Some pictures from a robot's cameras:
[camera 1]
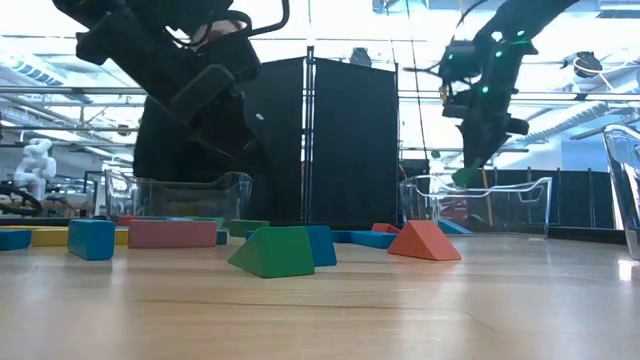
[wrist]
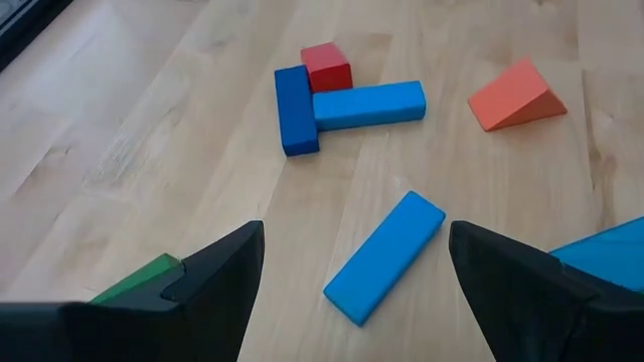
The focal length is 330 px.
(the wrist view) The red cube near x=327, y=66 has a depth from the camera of 0.23 metres.
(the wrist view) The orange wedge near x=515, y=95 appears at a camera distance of 0.21 metres.
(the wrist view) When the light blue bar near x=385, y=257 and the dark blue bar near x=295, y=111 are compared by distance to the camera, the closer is the light blue bar.
